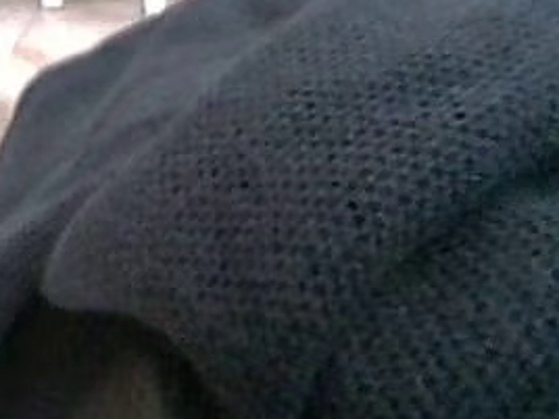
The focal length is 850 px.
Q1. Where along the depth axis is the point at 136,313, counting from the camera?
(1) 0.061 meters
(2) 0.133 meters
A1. (1)

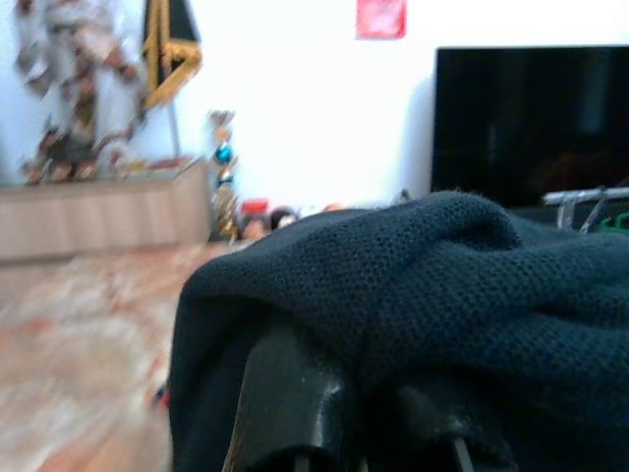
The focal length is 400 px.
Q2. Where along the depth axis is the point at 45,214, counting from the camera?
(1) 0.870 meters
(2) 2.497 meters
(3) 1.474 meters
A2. (1)

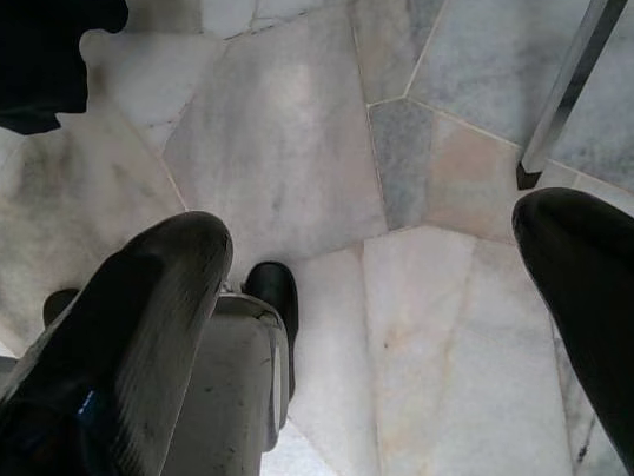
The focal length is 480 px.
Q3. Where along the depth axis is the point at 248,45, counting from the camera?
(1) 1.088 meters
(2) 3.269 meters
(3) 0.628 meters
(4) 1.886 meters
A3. (3)

